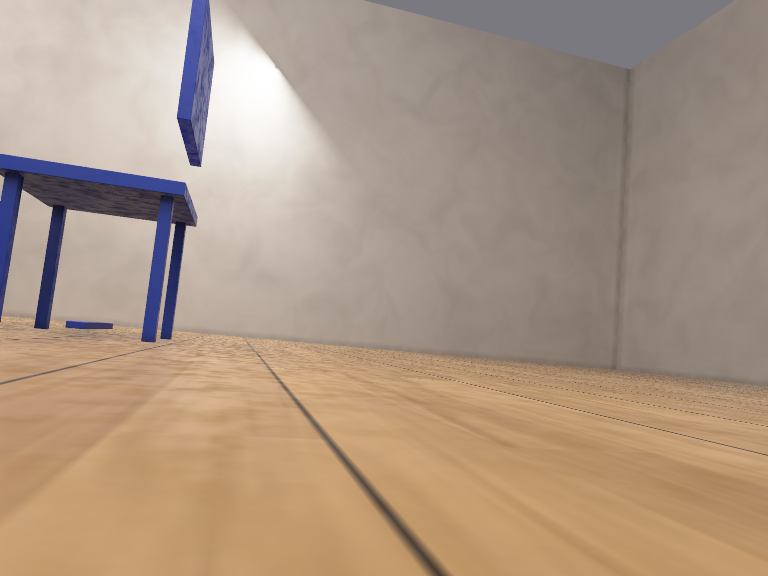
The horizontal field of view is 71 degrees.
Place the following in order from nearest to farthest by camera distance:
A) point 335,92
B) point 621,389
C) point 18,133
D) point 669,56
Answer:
point 621,389 → point 18,133 → point 335,92 → point 669,56

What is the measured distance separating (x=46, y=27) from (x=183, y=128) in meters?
3.241

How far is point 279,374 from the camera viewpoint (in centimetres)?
79.4

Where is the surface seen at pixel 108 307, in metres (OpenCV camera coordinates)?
(-2.002, 0.142, 3.888)

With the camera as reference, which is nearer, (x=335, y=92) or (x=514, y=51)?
(x=335, y=92)

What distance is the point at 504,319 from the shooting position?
185.95 inches

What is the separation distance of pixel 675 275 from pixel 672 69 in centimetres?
185.8

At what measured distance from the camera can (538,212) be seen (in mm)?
4893

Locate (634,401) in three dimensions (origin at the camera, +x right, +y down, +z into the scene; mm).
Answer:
(428, 194, 914)

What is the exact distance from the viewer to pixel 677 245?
14.587 ft

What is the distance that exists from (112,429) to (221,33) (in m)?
4.615

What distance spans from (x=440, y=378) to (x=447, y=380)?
4.5 cm

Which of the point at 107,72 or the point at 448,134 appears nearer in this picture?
the point at 107,72

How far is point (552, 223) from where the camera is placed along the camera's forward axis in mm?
4923

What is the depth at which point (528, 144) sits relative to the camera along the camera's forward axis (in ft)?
16.130

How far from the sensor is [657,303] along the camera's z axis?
458.6 cm

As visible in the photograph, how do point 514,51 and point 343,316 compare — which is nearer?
point 343,316

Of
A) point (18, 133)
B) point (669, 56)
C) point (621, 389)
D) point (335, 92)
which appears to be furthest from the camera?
point (669, 56)

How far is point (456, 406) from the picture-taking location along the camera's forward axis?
1.896 ft

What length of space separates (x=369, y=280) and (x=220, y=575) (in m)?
4.290

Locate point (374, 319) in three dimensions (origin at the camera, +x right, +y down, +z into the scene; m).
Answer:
(-0.078, 0.260, 4.409)

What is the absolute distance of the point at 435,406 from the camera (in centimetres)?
55.9

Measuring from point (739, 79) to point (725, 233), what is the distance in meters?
1.177
